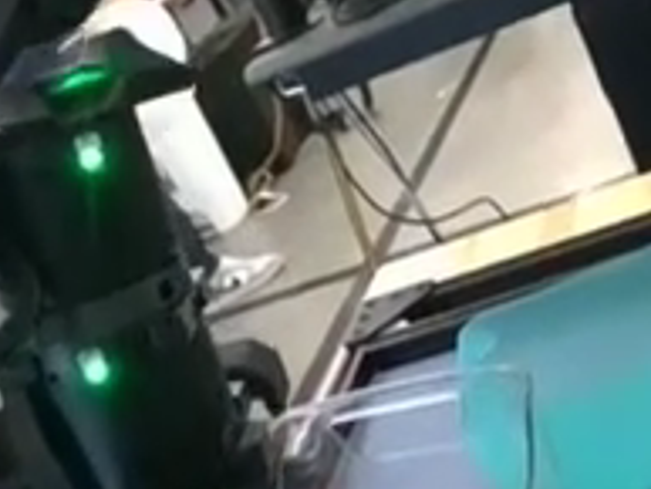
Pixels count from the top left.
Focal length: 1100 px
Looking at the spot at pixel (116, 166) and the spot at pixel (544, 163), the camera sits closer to the spot at pixel (116, 166).
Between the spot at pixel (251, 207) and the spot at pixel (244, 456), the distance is 411.2 centimeters.
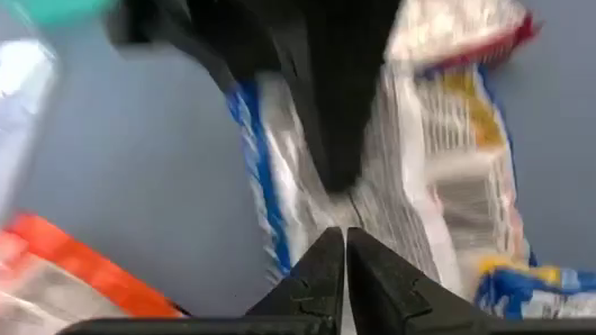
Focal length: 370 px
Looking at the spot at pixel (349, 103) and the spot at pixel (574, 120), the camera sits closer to the spot at pixel (349, 103).
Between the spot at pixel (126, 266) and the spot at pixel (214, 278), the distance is 5.0 centimeters.
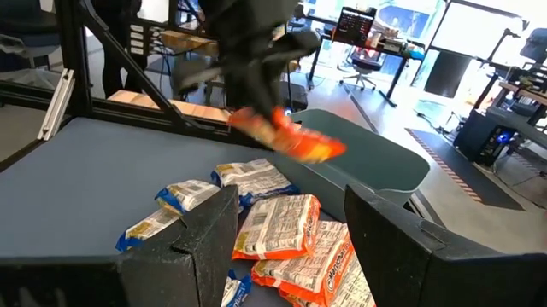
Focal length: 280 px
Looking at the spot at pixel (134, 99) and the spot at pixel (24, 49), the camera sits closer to the spot at pixel (134, 99).
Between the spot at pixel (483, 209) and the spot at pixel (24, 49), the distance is 369.2 centimeters.
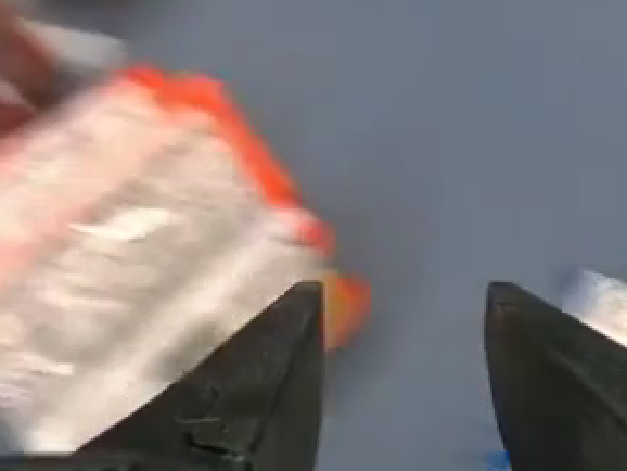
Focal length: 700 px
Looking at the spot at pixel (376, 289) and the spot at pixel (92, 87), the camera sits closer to the spot at pixel (376, 289).
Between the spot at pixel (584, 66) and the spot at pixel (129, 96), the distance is 20.9 centimeters.
